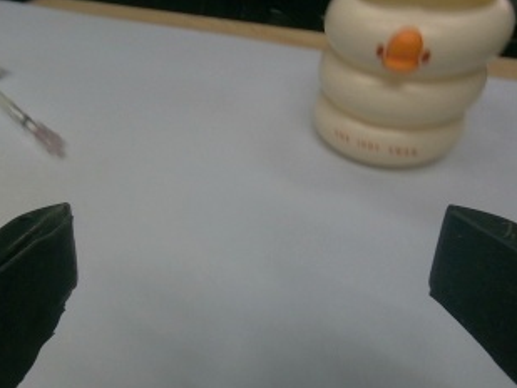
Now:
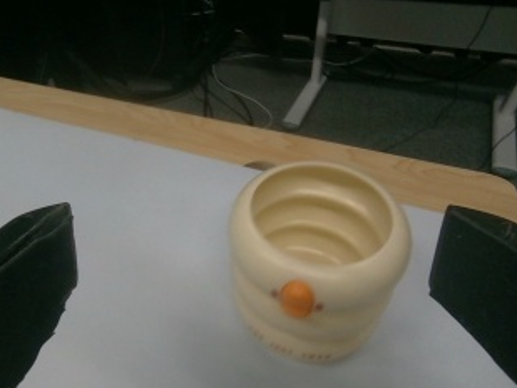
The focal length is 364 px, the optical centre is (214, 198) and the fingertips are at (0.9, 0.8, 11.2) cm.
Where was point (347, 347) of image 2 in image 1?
[437, 140]
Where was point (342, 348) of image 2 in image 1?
[431, 141]
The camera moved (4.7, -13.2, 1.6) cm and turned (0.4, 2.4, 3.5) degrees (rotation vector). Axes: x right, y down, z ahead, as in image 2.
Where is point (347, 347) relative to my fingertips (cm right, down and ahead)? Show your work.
In image 1: (437, 140)
Lens distortion: small
With the camera's turn undone = (437, 140) rotated by (-0.4, -2.4, -3.5) degrees = (413, 131)
Shift in y = 131 − 347 = -216 px
Pixels from centre = 131 − 198 = -67 px
Depth = (focal length × move down − pixels from centre × move ahead) ÷ shift = (364 × (-13.2) − (-67) × 1.6) ÷ (-216) = (-4804.8 − (-107.2)) ÷ (-216) = -4697.6 ÷ (-216) = 21.7 cm
Right of the camera = (x − centre x) × depth ÷ focal length = (347 − 214) × 21.7 ÷ 364 = 7.9 cm
Down from the camera = (y − centre y) × depth ÷ focal length = (347 − 198) × 21.7 ÷ 364 = 8.9 cm
From the fingertips = (right, down, depth) − fingertips = (7.9, 8.9, 21.7) − (0.9, 0.8, 11.2) = (7.0, 8.1, 10.5) cm
Is that point where the fingertips would close? no
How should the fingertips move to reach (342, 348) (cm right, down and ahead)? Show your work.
In image 1: (431, 141)
Lens distortion: small
With the camera's turn undone = (431, 141) rotated by (-0.4, -2.4, -3.5) degrees = (407, 133)
Shift in y = 133 − 348 = -215 px
Pixels from centre = 133 − 198 = -65 px
Depth = (focal length × move down − pixels from centre × move ahead) ÷ shift = (364 × (-13.2) − (-65) × 1.6) ÷ (-215) = (-4804.8 − (-104)) ÷ (-215) = -4700.8 ÷ (-215) = 21.9 cm
Right of the camera = (x − centre x) × depth ÷ focal length = (342 − 214) × 21.9 ÷ 364 = 7.7 cm
Down from the camera = (y − centre y) × depth ÷ focal length = (348 − 198) × 21.9 ÷ 364 = 9.0 cm
From the fingertips = (right, down, depth) − fingertips = (7.7, 9.0, 21.9) − (0.9, 0.8, 11.2) = (6.8, 8.2, 10.7) cm
Is that point where the fingertips would close? no
